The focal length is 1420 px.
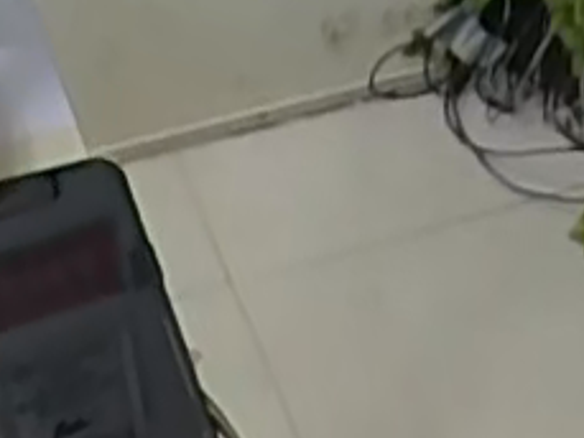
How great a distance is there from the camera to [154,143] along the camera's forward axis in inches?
69.49

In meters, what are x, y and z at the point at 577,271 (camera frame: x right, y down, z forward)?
(0.293, 0.053, 1.467)

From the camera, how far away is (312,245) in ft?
5.00

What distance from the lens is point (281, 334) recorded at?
1423mm

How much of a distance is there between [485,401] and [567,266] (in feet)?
0.63

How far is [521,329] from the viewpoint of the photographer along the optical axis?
1.42m

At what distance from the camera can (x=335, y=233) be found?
1.54 metres

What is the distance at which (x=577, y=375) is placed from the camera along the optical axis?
1367 mm

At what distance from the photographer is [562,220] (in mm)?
1529

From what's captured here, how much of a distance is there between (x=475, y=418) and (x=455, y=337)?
0.10 metres

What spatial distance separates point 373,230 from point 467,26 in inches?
12.02

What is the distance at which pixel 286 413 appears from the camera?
4.419 ft

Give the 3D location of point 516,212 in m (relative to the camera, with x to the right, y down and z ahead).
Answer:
(0.245, -0.007, 1.559)

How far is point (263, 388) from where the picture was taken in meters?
1.36

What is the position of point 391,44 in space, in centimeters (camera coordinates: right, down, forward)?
(12.2, -21.3, 173.3)
